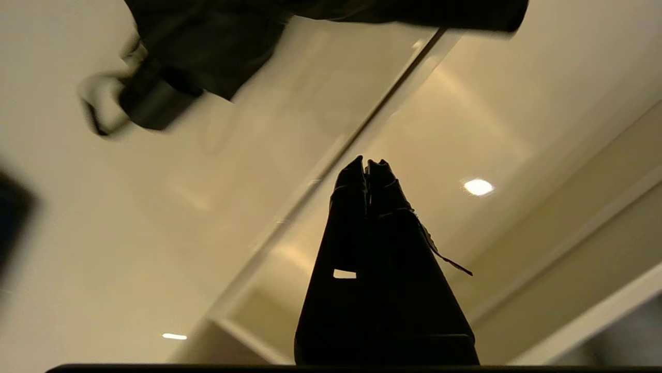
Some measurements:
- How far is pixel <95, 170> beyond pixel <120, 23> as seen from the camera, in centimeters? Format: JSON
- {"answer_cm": 3.8}
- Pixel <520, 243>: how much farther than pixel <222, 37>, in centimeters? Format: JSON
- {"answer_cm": 16.2}
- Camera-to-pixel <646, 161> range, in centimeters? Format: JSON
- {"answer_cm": 26.5}
